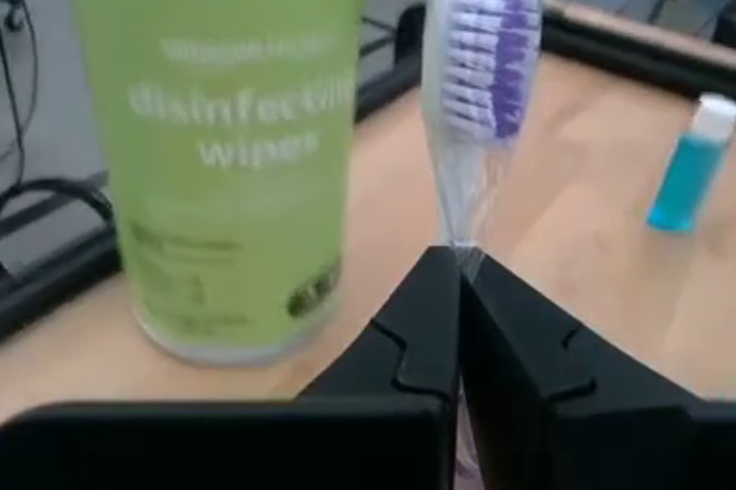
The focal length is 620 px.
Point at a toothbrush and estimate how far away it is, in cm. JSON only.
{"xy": [485, 14], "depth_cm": 9.9}
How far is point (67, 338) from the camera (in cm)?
29.1
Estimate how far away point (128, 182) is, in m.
0.237
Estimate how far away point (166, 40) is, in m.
0.197
